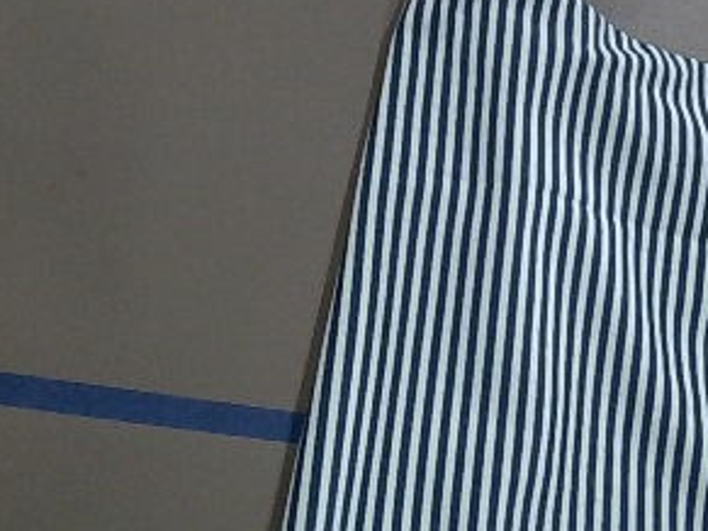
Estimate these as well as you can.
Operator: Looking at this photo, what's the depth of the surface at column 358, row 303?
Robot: 38.3 centimetres
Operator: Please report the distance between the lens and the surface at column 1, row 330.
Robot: 36.5 centimetres
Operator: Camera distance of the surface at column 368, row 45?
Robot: 40.8 centimetres
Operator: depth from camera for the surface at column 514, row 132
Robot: 40.0 centimetres
